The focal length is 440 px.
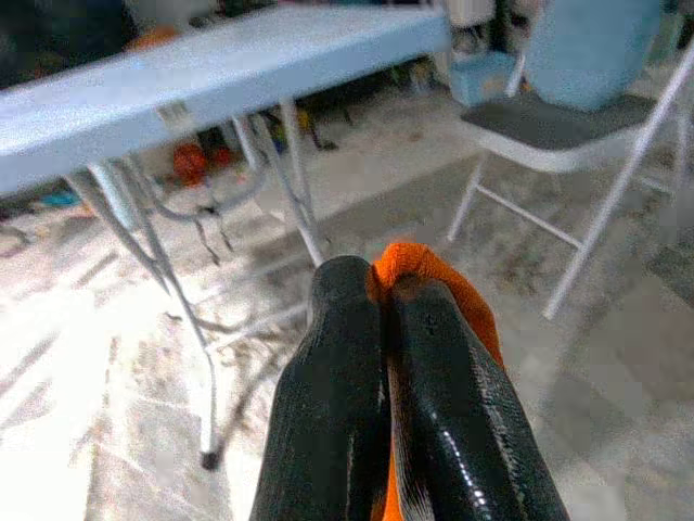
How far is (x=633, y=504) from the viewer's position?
2.355ft

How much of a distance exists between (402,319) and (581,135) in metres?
0.965

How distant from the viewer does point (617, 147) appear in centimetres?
87.3

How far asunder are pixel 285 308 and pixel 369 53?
80.0 cm

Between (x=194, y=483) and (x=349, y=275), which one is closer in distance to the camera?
(x=349, y=275)

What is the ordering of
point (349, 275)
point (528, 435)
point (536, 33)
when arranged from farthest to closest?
point (536, 33) → point (349, 275) → point (528, 435)

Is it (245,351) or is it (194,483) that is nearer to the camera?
(194,483)

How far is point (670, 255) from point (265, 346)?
3.455 feet

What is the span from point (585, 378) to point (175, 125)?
2.888 feet

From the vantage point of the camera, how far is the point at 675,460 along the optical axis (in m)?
0.757

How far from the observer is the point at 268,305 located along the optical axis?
4.115 ft

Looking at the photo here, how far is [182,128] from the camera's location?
528mm

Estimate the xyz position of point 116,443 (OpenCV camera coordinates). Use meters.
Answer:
(-0.534, 0.420, 0.988)

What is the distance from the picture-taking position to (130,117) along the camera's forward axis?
1.661 ft

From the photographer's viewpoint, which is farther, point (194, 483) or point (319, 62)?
point (194, 483)

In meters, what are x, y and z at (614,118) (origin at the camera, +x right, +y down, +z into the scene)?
(0.554, -0.295, 0.911)

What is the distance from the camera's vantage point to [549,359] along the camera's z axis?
3.062 ft

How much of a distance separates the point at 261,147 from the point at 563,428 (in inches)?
33.34

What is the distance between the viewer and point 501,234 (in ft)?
4.231

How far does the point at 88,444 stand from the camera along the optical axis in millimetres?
1001

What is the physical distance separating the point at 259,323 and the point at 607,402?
0.768 m

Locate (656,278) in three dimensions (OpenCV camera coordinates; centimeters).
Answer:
(73.5, 4.6, 104.3)

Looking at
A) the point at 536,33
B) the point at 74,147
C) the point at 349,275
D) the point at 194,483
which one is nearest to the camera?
the point at 349,275
